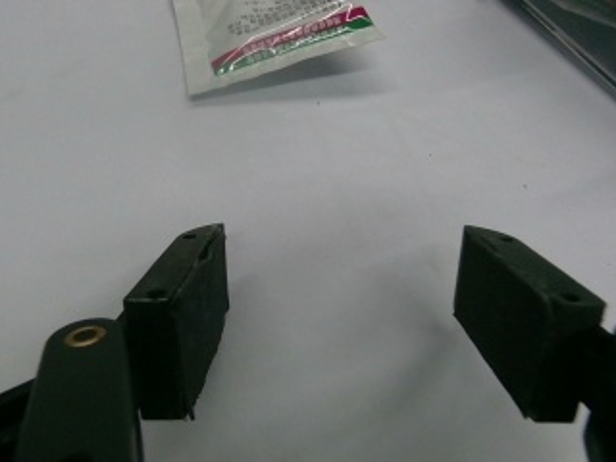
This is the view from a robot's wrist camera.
Q1. What distance is the sachet at column 274, row 39 from the camera at?
A1. 0.153 m

Q2. Depth estimate for point column 147, row 395, please.
A2. 0.068 m

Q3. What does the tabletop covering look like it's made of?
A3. It looks like a smooth, matte white sheet, maybe paper or plastic.

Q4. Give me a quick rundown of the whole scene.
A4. Two black gripper jaws are open over a white surface, with nothing between them. A white packet with printed text and red and green stripes lies at the top, partly out of frame. Part of a dark-edged object shows in the top right corner.

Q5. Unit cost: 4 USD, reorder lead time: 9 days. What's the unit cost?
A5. The unit cost is 4 USD.

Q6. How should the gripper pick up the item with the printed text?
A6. Pinch it gently by an edge, since it looks thin and flexible and could tear or crumple.

Q7. point column 187, row 58 or point column 557, row 395 nearer to camera
A7. Point column 557, row 395

